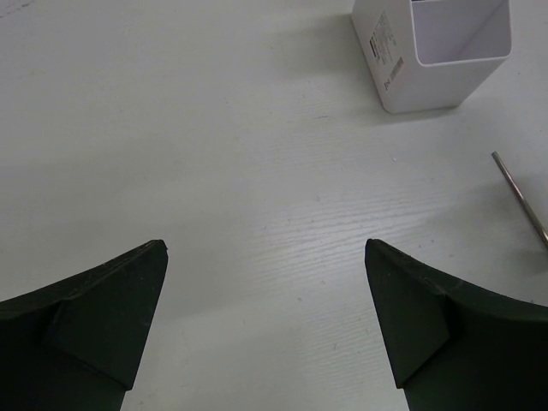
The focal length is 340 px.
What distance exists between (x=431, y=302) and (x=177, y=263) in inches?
8.89

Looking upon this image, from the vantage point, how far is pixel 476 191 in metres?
0.323

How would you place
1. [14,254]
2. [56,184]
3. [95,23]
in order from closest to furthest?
[14,254]
[56,184]
[95,23]

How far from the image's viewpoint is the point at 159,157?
0.305 metres

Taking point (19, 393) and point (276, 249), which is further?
point (276, 249)

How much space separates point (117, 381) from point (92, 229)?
0.205 metres

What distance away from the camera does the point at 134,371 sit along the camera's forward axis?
0.119m

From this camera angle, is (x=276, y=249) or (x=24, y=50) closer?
(x=276, y=249)

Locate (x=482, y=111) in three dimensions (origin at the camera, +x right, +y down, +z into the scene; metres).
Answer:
(0.221, -0.106, 0.355)

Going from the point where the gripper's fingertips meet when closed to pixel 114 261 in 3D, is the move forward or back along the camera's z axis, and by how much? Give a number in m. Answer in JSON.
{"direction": "back", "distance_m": 0.034}

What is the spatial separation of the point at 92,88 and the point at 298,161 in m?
0.213

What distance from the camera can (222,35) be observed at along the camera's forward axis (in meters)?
0.359

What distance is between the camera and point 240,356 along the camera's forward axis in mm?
256

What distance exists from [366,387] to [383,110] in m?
0.258

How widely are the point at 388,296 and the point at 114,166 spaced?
0.267m

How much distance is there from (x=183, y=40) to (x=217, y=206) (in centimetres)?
19.2

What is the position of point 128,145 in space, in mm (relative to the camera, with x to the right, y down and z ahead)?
(-137, -60, 307)

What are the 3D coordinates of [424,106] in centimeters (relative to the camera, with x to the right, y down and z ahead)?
(15.1, -10.6, 33.9)

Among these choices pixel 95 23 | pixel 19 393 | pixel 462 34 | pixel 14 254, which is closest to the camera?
pixel 19 393

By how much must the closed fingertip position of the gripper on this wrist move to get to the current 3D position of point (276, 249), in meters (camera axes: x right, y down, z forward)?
(0.006, 0.017, 0.137)

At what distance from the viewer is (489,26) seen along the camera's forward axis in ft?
0.995

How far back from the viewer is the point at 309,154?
1.049ft

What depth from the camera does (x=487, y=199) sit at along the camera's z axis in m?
0.321

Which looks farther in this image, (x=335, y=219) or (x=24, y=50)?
(x=24, y=50)

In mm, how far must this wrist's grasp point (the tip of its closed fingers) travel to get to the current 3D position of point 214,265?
139

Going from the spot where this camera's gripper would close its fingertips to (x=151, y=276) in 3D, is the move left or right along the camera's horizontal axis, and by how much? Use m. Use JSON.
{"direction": "left", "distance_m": 0.044}

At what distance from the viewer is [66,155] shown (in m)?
0.298
